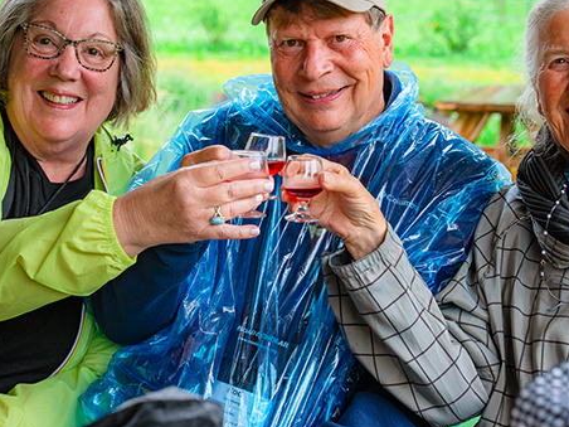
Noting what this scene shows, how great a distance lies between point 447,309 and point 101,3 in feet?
4.55

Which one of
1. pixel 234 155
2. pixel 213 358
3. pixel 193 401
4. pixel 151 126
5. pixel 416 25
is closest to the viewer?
pixel 193 401

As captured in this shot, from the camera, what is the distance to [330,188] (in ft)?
5.99

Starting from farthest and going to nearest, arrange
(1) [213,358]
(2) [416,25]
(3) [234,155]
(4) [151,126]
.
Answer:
(2) [416,25] > (4) [151,126] > (1) [213,358] > (3) [234,155]

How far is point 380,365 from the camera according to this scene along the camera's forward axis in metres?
2.03

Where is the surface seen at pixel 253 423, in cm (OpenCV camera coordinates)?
(-8, 58, 221)

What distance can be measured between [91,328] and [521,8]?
7.98 metres

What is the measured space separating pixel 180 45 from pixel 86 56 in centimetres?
729

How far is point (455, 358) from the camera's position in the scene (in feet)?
6.55

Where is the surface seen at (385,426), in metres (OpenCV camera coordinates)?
(0.26, 0.55, 2.08)

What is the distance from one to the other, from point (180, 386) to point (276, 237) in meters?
0.52

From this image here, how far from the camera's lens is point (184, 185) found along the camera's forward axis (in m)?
1.83

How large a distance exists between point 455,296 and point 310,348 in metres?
0.42

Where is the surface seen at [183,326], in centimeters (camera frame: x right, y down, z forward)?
(-31, 34, 244)

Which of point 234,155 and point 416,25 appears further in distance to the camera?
point 416,25

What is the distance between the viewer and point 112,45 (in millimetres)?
2486

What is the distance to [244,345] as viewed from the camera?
90.9 inches

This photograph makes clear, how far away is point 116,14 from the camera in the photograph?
2.50 metres

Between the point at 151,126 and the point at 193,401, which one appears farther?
the point at 151,126

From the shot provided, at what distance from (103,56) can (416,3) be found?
24.8ft

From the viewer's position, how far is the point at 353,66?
234cm

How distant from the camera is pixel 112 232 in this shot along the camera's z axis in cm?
189

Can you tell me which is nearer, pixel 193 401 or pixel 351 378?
pixel 193 401
